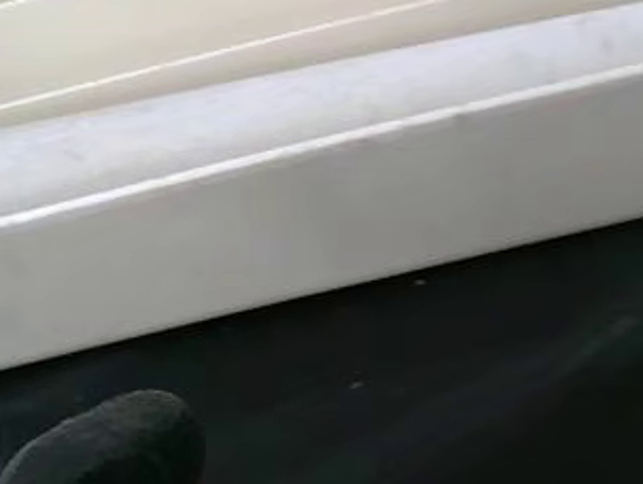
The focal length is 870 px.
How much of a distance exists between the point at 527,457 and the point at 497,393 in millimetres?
13

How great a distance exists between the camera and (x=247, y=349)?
18.4cm

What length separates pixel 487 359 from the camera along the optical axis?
0.167 meters

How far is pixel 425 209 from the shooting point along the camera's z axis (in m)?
0.179

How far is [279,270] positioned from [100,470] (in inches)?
4.29

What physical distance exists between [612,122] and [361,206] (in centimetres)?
5.3

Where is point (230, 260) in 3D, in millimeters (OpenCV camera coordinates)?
(-18, 4, 183)

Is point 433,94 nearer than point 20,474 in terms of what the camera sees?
No

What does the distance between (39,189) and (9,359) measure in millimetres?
39

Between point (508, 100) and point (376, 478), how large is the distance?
7.6 centimetres

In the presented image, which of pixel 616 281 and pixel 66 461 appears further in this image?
pixel 616 281

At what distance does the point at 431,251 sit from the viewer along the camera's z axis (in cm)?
18.4

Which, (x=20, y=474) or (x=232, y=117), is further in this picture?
(x=232, y=117)

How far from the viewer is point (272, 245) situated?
0.182m

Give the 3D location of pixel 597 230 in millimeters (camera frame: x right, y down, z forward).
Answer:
(60, -3, 185)

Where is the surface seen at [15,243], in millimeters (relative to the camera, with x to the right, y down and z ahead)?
(-59, 1, 176)

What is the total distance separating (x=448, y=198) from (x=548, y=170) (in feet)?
0.069

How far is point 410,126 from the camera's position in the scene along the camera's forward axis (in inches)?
6.75

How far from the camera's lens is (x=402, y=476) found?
0.508 ft

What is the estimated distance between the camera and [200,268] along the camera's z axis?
0.184 metres

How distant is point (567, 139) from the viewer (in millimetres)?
171
